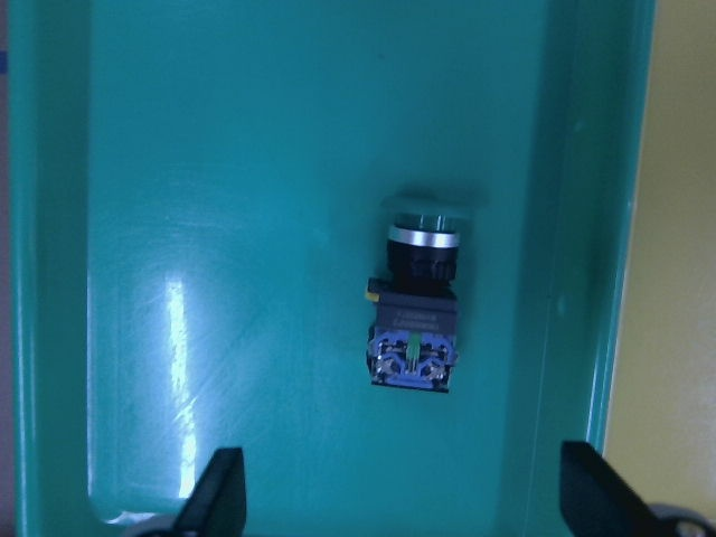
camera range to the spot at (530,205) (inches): 9.7
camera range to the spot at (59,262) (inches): 9.3
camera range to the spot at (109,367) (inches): 10.2
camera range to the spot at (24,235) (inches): 8.7
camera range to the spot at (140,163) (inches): 9.7
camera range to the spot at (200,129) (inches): 9.6
